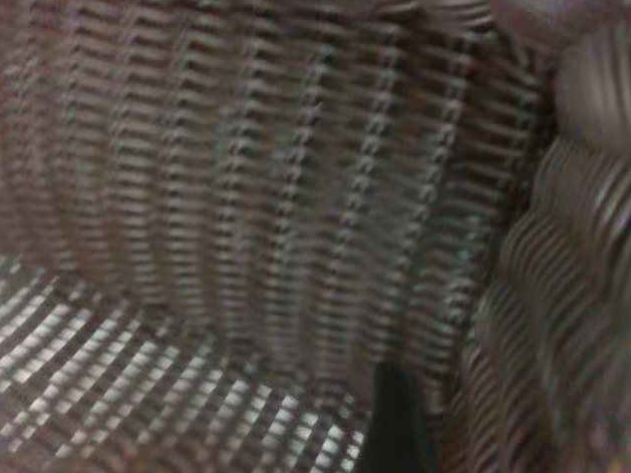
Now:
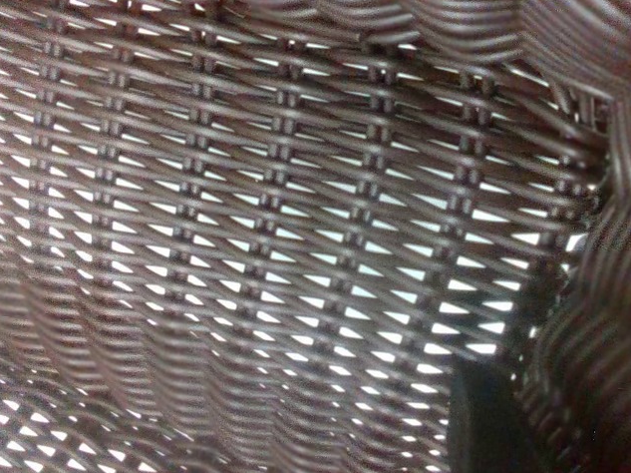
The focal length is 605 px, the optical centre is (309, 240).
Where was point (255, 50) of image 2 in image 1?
out of view
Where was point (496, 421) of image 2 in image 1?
on the gripper
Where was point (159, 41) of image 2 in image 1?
out of view
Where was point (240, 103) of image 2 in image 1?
out of view
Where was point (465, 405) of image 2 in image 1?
on the gripper
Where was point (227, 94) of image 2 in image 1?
out of view
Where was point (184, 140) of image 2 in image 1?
out of view
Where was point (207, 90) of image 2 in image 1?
out of view
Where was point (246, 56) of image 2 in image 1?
out of view
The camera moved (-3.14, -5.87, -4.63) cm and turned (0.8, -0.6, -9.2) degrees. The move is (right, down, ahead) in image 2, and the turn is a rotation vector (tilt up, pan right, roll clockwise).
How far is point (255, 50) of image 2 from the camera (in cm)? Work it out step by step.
In image 1: out of view, so can't triangulate
Depth: about 14.8 cm
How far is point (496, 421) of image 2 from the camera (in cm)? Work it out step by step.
In image 1: it moves with the camera, so can't triangulate
Depth: about 9.8 cm
